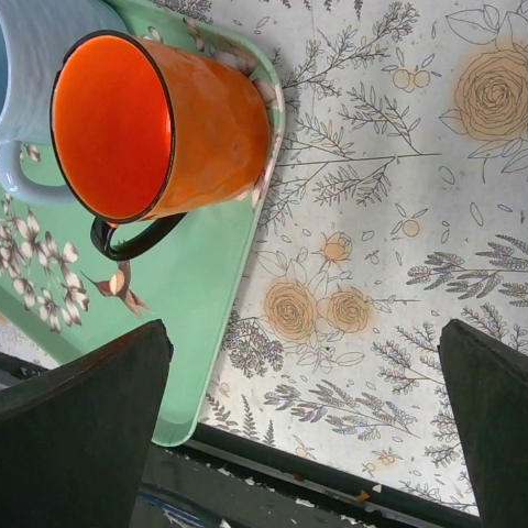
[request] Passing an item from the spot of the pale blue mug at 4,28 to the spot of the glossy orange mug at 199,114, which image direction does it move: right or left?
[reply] right
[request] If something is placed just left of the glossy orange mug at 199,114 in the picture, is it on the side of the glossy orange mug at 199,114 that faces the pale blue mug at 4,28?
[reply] yes
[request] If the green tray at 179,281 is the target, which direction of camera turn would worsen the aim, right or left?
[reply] right
